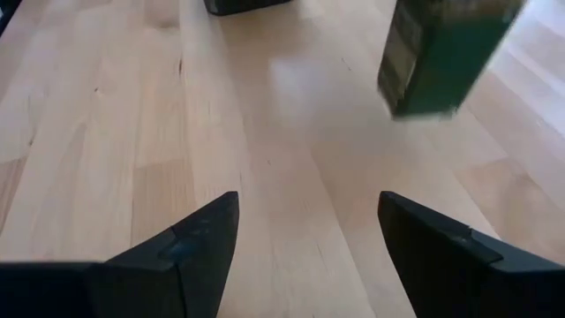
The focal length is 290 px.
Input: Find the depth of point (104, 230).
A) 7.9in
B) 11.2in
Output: A)
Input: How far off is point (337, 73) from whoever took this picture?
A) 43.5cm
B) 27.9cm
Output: B)
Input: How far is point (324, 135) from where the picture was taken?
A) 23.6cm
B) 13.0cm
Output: A)
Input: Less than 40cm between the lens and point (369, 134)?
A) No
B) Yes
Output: B)
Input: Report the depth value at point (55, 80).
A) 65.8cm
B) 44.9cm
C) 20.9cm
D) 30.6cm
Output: D)
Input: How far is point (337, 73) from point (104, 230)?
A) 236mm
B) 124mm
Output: A)
